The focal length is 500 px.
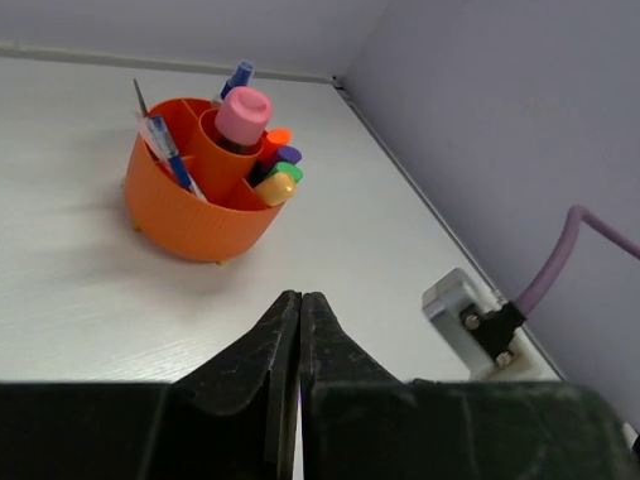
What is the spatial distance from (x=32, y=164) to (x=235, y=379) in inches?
18.41

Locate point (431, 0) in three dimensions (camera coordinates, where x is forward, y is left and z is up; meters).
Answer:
(0.794, -0.179, 0.385)

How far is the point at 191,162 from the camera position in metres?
0.439

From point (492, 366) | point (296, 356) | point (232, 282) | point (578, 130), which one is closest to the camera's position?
point (296, 356)

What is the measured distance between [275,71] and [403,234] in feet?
1.194

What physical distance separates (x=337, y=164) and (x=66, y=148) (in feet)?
1.209

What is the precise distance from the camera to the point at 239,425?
0.044 m

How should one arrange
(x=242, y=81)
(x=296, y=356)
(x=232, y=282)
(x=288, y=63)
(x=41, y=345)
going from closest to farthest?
(x=296, y=356) < (x=41, y=345) < (x=242, y=81) < (x=232, y=282) < (x=288, y=63)

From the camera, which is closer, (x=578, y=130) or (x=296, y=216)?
(x=296, y=216)

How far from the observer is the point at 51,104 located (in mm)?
522

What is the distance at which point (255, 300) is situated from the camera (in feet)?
1.625

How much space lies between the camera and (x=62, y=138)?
499mm

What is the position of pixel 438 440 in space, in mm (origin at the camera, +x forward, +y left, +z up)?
(31, -8, -13)

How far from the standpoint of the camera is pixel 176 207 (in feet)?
1.374

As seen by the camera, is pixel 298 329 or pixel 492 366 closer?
pixel 298 329

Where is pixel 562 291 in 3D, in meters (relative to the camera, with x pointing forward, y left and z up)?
(0.712, -0.352, -0.074)

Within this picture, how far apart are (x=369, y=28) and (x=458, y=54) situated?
0.185m

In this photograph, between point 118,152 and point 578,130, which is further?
point 578,130

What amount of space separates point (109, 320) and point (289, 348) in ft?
1.154

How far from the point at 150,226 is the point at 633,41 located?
0.611m

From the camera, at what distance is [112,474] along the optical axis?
30 mm

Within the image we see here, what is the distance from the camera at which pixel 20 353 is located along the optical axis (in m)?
0.353

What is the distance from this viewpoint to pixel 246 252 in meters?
0.530
